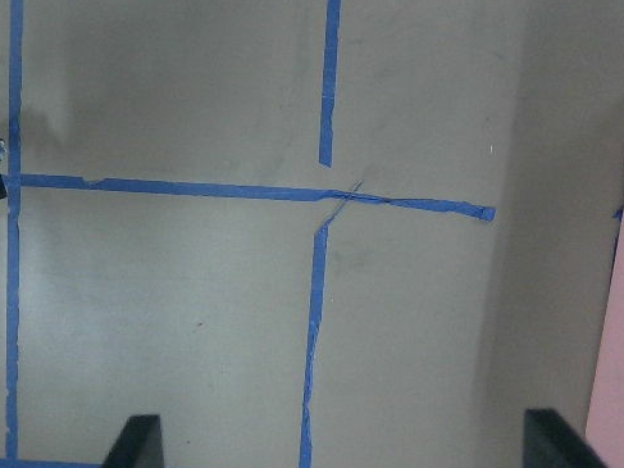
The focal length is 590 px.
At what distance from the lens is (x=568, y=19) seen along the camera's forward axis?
1.478 ft

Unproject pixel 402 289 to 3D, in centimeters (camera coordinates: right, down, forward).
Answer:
(7.3, 4.4, 48.3)

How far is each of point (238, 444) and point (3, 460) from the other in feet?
0.66

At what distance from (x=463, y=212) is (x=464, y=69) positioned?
111 millimetres

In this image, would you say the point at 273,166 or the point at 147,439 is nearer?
the point at 147,439

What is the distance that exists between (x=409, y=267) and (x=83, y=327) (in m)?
0.27

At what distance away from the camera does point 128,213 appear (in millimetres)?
470

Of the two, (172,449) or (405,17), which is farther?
(172,449)

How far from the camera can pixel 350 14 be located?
1.470ft

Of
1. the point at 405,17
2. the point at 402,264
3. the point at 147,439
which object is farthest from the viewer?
the point at 402,264

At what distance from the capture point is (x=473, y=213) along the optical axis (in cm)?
47.3

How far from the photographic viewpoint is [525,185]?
1.543ft

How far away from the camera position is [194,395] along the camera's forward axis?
1.623ft

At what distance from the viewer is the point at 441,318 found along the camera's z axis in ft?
1.60

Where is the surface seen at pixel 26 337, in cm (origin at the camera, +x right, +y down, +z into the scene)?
(-23.5, 8.5, 48.5)

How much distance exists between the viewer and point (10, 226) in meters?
0.47

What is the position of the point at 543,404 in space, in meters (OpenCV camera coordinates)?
(0.191, 0.140, 0.499)

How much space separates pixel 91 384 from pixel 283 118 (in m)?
0.27

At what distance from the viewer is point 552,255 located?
0.48 meters

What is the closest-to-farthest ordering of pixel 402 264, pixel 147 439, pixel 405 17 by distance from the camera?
pixel 147 439 → pixel 405 17 → pixel 402 264

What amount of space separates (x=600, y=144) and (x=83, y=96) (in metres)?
0.41

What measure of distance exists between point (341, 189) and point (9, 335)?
297 mm

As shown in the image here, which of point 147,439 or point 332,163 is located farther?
point 332,163
